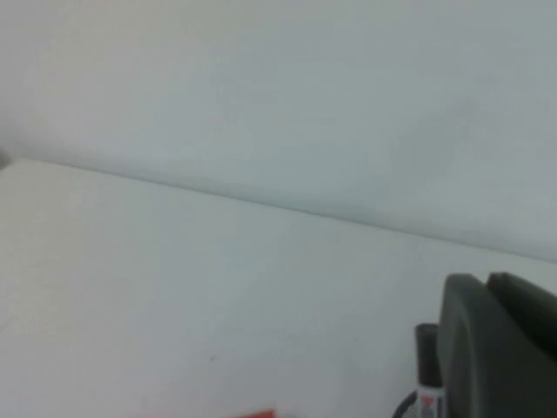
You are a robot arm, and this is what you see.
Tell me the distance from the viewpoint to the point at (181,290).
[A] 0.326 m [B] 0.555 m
B
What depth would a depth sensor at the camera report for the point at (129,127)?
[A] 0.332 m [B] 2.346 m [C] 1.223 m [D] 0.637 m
D
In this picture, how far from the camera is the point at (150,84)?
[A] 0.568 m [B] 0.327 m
A
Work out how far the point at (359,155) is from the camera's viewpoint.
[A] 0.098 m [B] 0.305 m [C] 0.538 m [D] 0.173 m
C
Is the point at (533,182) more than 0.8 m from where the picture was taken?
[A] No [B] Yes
A
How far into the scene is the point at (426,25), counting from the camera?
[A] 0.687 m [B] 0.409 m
B
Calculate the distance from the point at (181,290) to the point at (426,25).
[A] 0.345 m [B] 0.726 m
A
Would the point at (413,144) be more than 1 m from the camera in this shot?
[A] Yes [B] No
B
